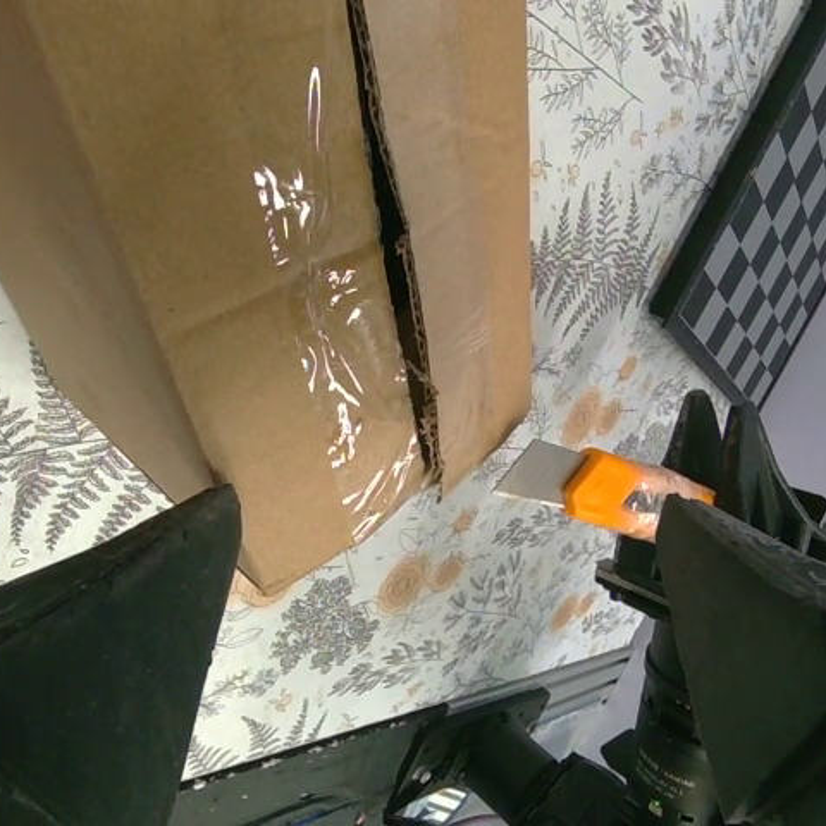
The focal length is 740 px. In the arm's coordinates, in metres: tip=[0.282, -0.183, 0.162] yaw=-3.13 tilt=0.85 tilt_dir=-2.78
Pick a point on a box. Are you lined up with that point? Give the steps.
Box: at (234, 167)
Going straight down, the gripper lands at: (352, 452)
Offset right in the picture ≈ -0.016 m
Offset up in the picture ≈ 0.066 m
Picture right, in the arm's axes = (cos(yaw), sin(yaw)) = (cos(-3.13), sin(-3.13)) = (-1.000, -0.012)
Picture up, in the arm's axes = (-sin(yaw), cos(yaw)) = (0.012, -1.000)
Move = offset right * picture right + offset up * picture up = -0.016 * (-1.000, -0.012) + 0.066 * (0.012, -1.000) = (0.017, -0.066) m
New position = tip + move = (0.282, -0.183) + (0.017, -0.066) = (0.299, -0.249) m
Length of the move = sqrt(0.017^2 + (-0.066)^2) = 0.068 m
Lined up (within 0.02 m)? 0.068 >= 0.02, so no
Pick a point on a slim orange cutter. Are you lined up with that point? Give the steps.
Slim orange cutter: at (604, 489)
Going straight down, the gripper lands at: (352, 452)
Offset right in the picture ≈ 0.080 m
Offset up in the picture ≈ -0.049 m
Picture right, in the arm's axes = (cos(yaw), sin(yaw)) = (cos(-3.13), sin(-3.13)) = (-1.000, -0.012)
Picture up, in the arm's axes = (-sin(yaw), cos(yaw)) = (0.012, -1.000)
Move = offset right * picture right + offset up * picture up = 0.080 * (-1.000, -0.012) + (-0.049) * (0.012, -1.000) = (-0.081, 0.048) m
New position = tip + move = (0.282, -0.183) + (-0.081, 0.048) = (0.201, -0.135) m
Length of the move = sqrt((-0.081)^2 + 0.048^2) = 0.094 m
Lined up (within 0.02 m)? 0.094 >= 0.02, so no
